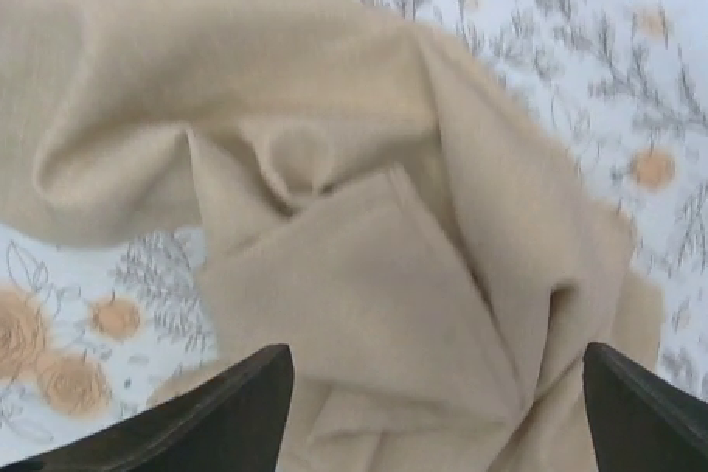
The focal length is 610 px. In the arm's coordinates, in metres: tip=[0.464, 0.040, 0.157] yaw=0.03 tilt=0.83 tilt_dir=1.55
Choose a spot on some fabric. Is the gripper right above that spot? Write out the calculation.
Fabric: at (356, 171)
Where the gripper would land: (425, 312)
Gap right in the image ≈ -0.029 m
Gap up in the image ≈ 0.059 m
Image right, in the arm's axes = (cos(yaw), sin(yaw)) = (cos(0.03), sin(0.03)) = (1.000, 0.030)
Image up, in the arm's axes = (-sin(yaw), cos(yaw)) = (-0.030, 1.000)
Move = gap right × image right + gap up × image up = -0.029 × (1.000, 0.030) + 0.059 × (-0.030, 1.000) = (-0.031, 0.058) m
Goal = tip + move = (0.464, 0.040) + (-0.031, 0.058) = (0.433, 0.098) m
Length of the move = √((-0.031)² + 0.058²) = 0.066 m
Lined up (within 0.02 m)? 0.066 ≥ 0.02, so no
